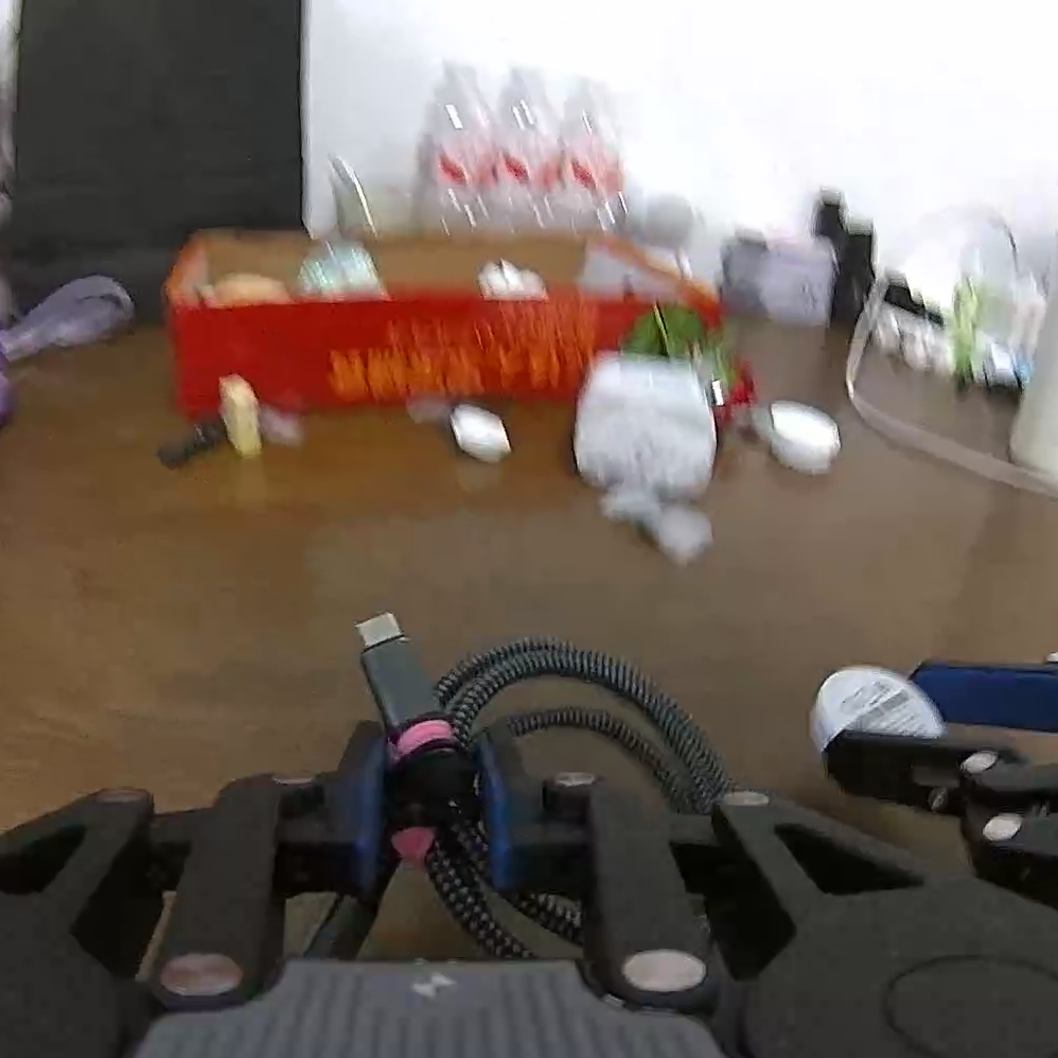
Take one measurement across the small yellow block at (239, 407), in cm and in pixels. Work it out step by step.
Physical span ≈ 4.1 cm
Endpoints: (237, 377), (243, 457)
Apparent span = √((243 − 237)² + (457 − 377)²) = 80 px
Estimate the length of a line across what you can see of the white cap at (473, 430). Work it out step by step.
Physical span ≈ 3.3 cm
Endpoints: (450, 419), (510, 449)
Apparent span = √((510 − 450)² + (449 − 419)²) = 67 px
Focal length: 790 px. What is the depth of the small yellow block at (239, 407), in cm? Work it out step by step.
Depth = focal length × physical span ÷ apparent span = 790 × 4.1 ÷ 80 = 40.5 cm
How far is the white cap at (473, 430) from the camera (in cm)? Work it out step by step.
Depth = focal length × physical span ÷ apparent span = 790 × 3.3 ÷ 67 = 38.9 cm
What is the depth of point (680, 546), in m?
0.320
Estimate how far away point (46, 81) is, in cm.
50.0
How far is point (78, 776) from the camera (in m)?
0.203
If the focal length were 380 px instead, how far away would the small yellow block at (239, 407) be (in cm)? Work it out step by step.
Depth = focal length × physical span ÷ apparent span = 380 × 4.1 ÷ 80 = 19.5 cm
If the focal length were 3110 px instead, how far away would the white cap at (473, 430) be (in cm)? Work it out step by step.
Depth = focal length × physical span ÷ apparent span = 3110 × 3.3 ÷ 67 = 153.2 cm
